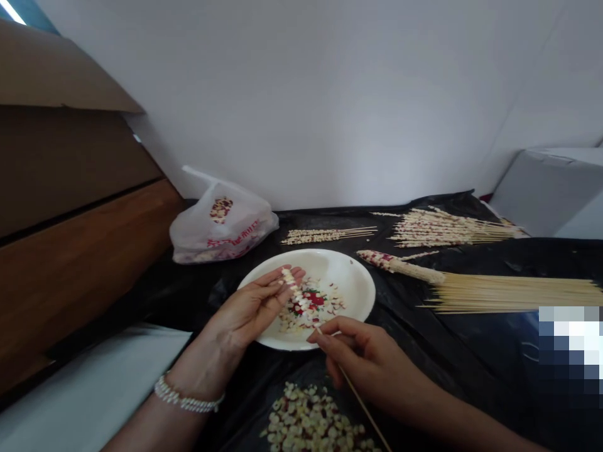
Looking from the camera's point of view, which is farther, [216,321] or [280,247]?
[280,247]

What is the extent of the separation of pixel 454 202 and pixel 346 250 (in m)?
0.411

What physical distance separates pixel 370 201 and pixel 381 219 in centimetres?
10.3

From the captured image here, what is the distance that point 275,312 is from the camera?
0.257 m

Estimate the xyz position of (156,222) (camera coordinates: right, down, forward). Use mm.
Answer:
(-364, -10, 550)

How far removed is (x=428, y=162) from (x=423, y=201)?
0.158 m

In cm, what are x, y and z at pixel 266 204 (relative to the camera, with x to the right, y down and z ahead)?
(-8.2, -6.9, 49.9)

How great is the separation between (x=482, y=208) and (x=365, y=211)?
1.065 ft

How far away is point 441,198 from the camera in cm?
57.7

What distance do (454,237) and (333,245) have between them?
0.291 meters

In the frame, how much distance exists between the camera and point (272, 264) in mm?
377

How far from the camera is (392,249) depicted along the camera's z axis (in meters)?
0.440

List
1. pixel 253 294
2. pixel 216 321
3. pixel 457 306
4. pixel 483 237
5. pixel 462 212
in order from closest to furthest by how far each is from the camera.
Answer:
1. pixel 216 321
2. pixel 253 294
3. pixel 457 306
4. pixel 483 237
5. pixel 462 212

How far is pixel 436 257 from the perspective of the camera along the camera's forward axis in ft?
1.209

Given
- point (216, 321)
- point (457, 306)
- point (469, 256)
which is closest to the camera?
point (216, 321)

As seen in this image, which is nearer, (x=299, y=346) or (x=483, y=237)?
(x=299, y=346)

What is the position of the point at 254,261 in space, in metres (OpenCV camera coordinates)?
(-0.113, 0.117, 0.502)

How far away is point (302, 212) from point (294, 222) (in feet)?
0.254

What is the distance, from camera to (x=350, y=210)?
64.1 cm

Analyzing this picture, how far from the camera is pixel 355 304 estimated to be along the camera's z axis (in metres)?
0.299

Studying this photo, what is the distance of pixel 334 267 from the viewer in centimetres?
37.4

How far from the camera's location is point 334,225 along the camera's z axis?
1.832 ft
